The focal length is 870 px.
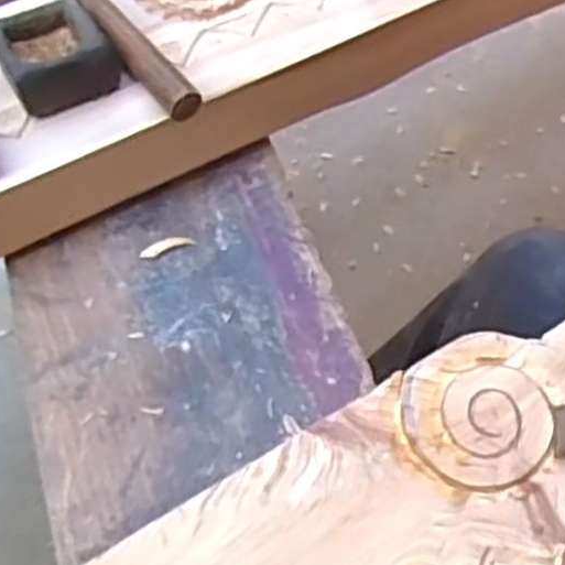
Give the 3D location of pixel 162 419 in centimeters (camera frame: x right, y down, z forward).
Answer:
(-5.2, 6.0, 39.8)

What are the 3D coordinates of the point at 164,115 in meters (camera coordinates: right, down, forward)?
(-0.057, -0.081, 0.422)

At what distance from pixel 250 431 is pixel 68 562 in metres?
0.088

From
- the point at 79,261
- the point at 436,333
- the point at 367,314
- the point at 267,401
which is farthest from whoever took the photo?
the point at 367,314

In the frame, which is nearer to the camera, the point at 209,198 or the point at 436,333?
the point at 209,198

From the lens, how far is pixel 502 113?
120.2 centimetres

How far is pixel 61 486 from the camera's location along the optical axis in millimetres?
385

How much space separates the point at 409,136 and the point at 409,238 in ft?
0.554

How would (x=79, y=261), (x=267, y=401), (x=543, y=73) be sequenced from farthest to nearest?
1. (x=543, y=73)
2. (x=79, y=261)
3. (x=267, y=401)

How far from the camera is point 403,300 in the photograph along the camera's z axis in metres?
1.055

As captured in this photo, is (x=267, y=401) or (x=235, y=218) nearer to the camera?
(x=267, y=401)

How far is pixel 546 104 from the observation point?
47.69 inches

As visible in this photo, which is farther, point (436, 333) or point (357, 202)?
point (357, 202)

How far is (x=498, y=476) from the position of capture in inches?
12.68

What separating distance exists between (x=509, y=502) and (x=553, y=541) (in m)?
0.020

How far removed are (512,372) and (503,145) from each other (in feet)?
2.926

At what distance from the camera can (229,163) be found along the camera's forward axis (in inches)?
18.73

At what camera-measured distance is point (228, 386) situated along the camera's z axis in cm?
40.7

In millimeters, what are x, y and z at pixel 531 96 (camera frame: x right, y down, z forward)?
(357, -267, 1214)

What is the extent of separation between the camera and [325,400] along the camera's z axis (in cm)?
40.1

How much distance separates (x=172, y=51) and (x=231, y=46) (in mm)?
30

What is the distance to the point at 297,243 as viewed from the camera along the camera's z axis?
0.447 m

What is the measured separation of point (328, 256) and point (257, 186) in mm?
629
